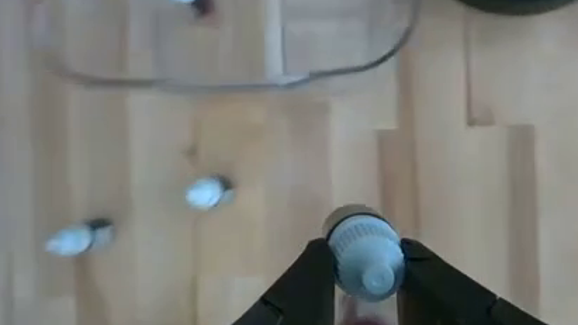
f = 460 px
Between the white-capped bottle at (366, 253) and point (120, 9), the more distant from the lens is point (120, 9).
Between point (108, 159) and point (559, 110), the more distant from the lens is point (108, 159).
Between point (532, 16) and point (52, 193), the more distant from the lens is point (52, 193).
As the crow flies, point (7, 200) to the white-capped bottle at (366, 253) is 31.3 cm.
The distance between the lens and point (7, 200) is 32.7 cm.
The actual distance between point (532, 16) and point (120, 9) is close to 26.7 cm.
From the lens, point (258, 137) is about 30.4 cm away.
